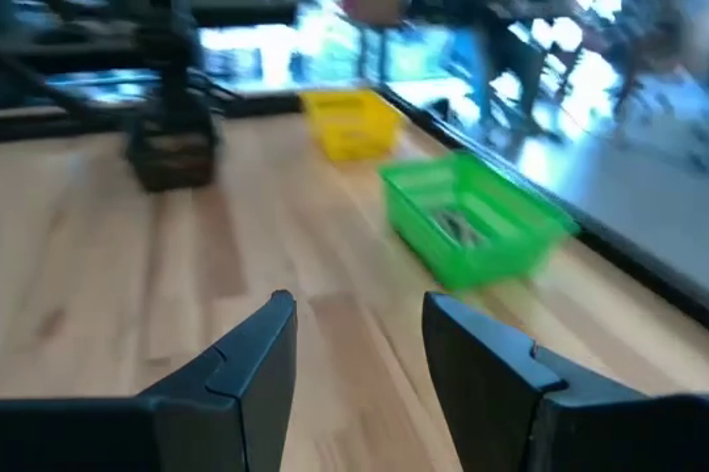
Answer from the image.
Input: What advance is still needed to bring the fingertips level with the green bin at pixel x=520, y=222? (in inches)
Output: 10.7 in
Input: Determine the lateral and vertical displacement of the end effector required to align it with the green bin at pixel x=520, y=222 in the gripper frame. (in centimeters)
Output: right: 16.6 cm, then down: 6.9 cm
